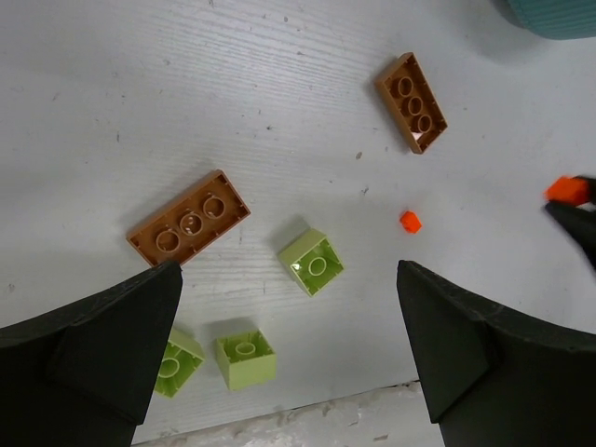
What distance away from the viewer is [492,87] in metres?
0.301

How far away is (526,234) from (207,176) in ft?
1.102

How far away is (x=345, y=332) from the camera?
300mm

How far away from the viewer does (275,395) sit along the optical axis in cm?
28.4

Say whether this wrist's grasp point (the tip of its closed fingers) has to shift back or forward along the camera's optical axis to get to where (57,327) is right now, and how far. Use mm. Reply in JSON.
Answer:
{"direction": "back", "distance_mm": 67}

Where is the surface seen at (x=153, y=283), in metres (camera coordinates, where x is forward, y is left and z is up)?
(0.125, 0.051, -0.019)

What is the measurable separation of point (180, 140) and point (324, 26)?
4.46 inches

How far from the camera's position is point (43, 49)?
16.7cm

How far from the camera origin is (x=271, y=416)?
0.941 ft

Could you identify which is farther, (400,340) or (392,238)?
(400,340)

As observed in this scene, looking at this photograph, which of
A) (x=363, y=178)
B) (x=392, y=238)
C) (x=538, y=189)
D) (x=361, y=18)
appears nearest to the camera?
(x=361, y=18)

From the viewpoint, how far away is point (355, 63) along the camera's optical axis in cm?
23.9

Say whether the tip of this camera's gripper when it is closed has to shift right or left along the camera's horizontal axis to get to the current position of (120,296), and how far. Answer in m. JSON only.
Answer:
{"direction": "left", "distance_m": 0.046}

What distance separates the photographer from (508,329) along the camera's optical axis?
0.076 m

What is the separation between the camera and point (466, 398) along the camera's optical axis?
88mm

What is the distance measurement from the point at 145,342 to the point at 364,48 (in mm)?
218

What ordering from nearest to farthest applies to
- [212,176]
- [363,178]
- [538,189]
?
[212,176]
[363,178]
[538,189]

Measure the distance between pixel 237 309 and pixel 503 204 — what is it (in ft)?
0.884

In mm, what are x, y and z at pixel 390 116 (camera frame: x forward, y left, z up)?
(263, -65, 81)

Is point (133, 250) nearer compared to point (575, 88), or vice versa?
point (133, 250)

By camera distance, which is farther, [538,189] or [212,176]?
[538,189]

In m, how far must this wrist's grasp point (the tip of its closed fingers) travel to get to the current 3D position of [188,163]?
0.099

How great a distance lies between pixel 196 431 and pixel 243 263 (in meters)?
0.130

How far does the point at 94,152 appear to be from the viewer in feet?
0.613

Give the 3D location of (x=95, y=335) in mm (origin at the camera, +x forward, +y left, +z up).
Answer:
(90, 51, -27)

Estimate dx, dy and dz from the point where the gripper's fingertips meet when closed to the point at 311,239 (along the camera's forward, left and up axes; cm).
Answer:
(9.3, -1.3, 0.9)

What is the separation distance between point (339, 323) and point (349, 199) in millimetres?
101
